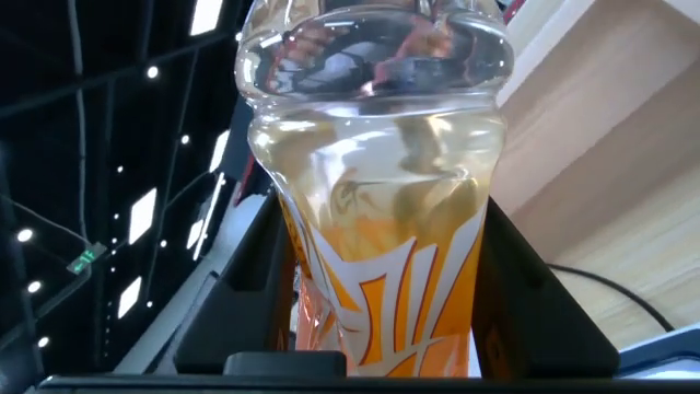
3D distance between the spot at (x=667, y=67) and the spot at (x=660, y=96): 0.031 metres
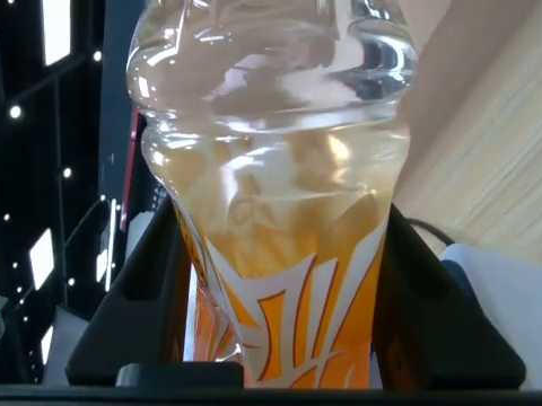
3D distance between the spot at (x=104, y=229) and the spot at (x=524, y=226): 4.472 metres
